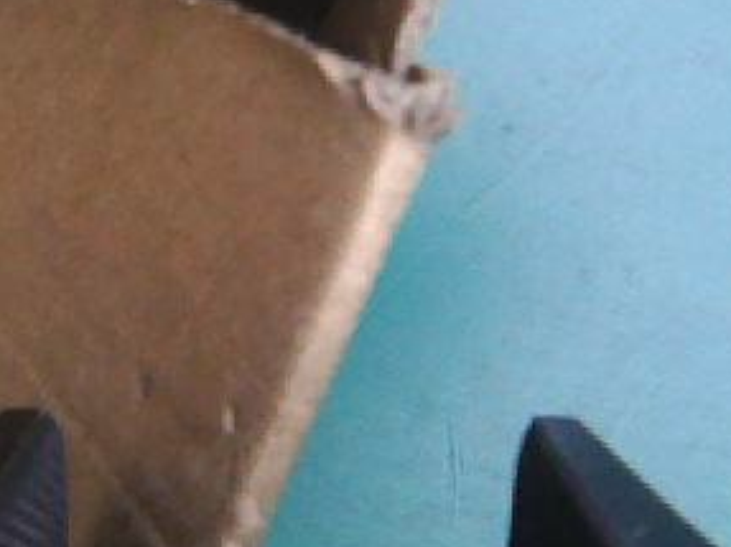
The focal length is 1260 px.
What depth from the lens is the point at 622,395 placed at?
0.739 ft

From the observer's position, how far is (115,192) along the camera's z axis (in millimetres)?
145

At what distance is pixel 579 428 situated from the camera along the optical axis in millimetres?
119

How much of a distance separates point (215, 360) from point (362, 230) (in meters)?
0.021

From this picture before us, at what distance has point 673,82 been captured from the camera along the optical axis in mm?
216

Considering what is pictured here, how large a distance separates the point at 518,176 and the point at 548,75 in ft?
0.059

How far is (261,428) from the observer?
0.111m

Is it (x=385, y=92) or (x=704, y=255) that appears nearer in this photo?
(x=385, y=92)

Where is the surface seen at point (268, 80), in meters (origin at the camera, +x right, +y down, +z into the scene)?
(-0.010, -0.019, 0.125)

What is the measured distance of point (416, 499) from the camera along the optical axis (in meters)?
0.226

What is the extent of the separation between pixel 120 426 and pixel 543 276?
0.108m

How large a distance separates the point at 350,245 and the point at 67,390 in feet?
0.155

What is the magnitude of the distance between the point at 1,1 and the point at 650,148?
0.111 m

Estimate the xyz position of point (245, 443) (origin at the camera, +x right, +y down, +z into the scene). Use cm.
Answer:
(-1.1, 1.5, 11.2)

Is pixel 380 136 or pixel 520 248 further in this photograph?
pixel 520 248

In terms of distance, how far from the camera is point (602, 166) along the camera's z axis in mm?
217

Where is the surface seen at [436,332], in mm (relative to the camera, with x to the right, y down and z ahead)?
(12, 10, 221)

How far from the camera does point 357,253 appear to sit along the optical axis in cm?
10.9

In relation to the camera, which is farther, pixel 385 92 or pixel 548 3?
pixel 548 3

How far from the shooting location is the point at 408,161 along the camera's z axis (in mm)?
110
